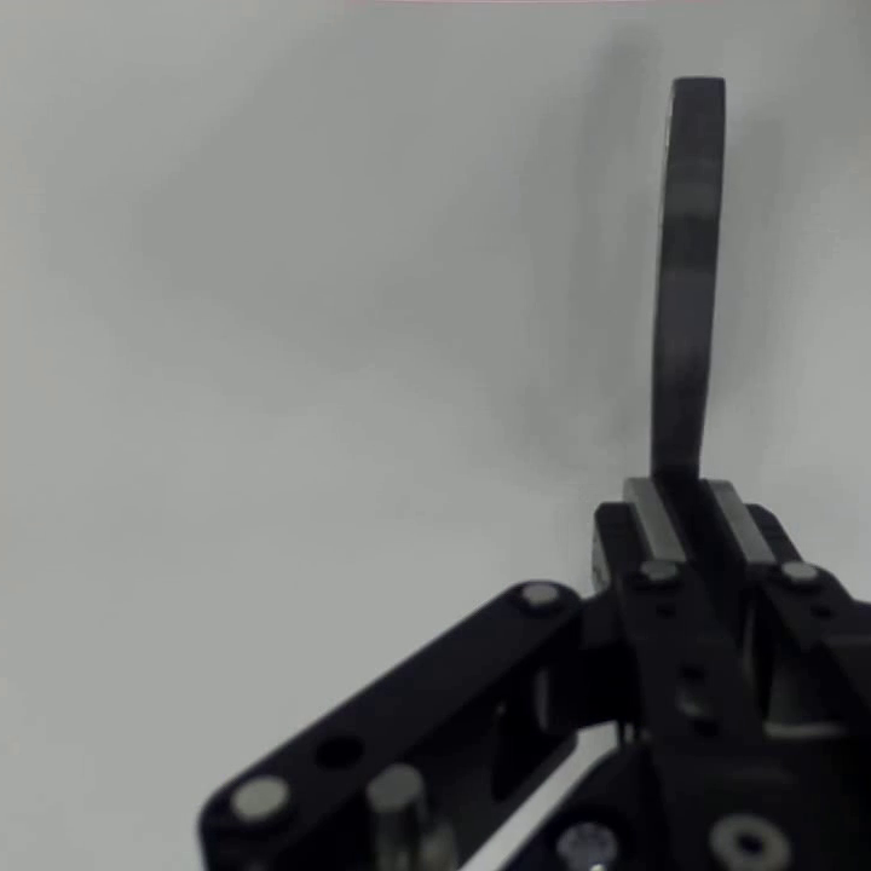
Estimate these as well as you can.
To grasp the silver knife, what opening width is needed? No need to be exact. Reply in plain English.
I'd say 11 mm.
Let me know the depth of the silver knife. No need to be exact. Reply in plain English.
Somewhere near 158 mm.
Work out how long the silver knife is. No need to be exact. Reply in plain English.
Best guess, 77 mm.
